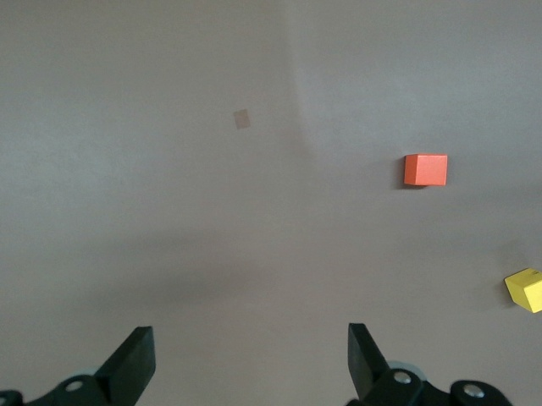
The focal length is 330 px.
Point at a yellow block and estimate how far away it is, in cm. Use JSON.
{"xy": [523, 285], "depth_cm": 54.9}
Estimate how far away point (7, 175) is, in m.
0.561
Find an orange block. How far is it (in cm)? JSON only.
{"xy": [426, 169], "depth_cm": 51.4}
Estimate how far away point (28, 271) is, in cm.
58.2
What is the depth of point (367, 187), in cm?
56.3
